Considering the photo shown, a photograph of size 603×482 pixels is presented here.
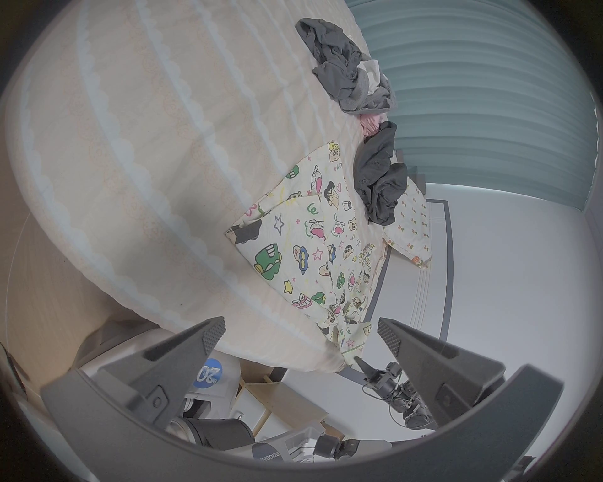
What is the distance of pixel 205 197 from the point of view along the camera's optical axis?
0.15 m

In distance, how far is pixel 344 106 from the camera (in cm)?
34.2

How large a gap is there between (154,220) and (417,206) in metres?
1.32

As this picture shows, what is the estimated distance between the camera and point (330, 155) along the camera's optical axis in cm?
29.9

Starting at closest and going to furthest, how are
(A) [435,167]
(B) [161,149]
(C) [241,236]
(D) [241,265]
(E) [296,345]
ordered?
(B) [161,149] < (C) [241,236] < (D) [241,265] < (E) [296,345] < (A) [435,167]

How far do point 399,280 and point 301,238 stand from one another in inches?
35.53

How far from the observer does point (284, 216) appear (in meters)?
0.22

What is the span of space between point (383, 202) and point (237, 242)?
47.1 centimetres

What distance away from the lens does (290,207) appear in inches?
8.95

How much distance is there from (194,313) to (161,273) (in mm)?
61

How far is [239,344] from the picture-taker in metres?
0.21

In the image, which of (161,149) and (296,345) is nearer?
(161,149)

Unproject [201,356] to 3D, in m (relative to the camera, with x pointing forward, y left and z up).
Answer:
(0.066, 0.053, -0.061)

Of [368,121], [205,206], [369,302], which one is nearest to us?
[205,206]

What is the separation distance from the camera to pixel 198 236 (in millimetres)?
148

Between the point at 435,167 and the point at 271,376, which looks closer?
the point at 271,376

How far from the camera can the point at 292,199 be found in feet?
0.75

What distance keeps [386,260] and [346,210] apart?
2.615 feet

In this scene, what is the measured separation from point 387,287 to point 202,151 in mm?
1049

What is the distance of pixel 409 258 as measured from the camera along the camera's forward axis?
878mm

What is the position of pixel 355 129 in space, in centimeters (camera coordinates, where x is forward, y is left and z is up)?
(42.6, -16.6, 34.6)

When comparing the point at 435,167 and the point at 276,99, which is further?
the point at 435,167

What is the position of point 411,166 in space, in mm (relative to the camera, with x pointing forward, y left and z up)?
(1356, -1112, 758)
